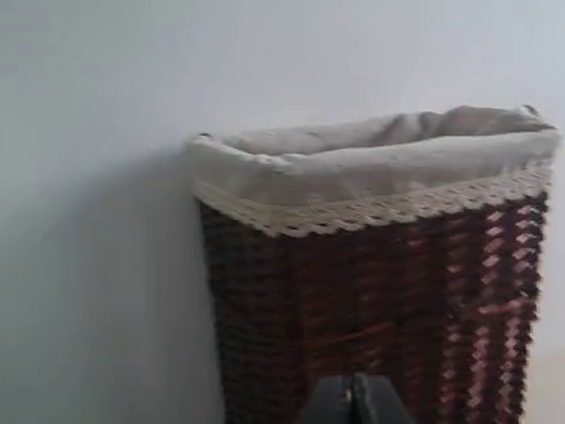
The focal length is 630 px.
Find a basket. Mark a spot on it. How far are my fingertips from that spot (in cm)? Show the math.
Where the fingertips would meet: pixel (354, 422), depth ≈ 12.0 cm
Basket: pixel (371, 246), depth ≈ 53.0 cm
Ahead = object depth - fingertip depth = 53.0 - 12.0 = 41.0 cm
Right of the fingertips ≈ 2.0 cm
Down from the fingertips ≈ -3.8 cm
Total distance = √(ahead² + right² + down²) = √(41.0² + 2.0² + (-3.8)²) = 41.2 cm
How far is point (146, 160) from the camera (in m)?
0.669
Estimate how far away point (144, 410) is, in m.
0.754
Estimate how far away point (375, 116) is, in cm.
76.5
